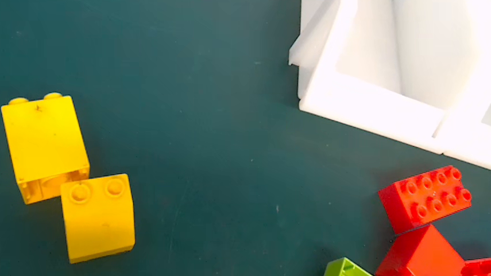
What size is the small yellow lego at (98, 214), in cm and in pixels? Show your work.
Real size ≈ 3.7 cm
Edge pixels: (93, 178), (105, 255)
Size in the image = sqrt((105 - 93)^2 + (255 - 178)^2) = 78 px
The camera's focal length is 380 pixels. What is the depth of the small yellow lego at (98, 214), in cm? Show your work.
Distance = focal length * real size / size in the image = 380 * 3.7 / 78 = 18.0 cm
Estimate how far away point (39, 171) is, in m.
0.178
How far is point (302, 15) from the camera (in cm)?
32.2
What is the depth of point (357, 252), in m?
0.260
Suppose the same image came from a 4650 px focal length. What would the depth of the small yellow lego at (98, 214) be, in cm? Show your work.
Distance = focal length * real size / size in the image = 4650 * 3.7 / 78 = 220.6 cm
